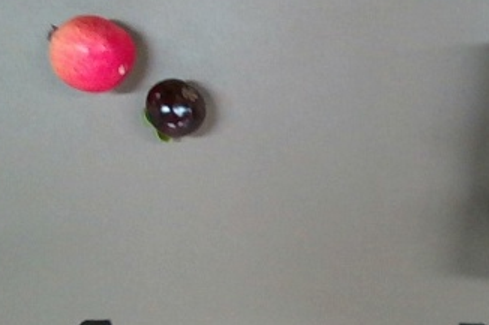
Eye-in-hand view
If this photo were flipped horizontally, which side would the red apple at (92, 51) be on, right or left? right
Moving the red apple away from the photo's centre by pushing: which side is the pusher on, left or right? right
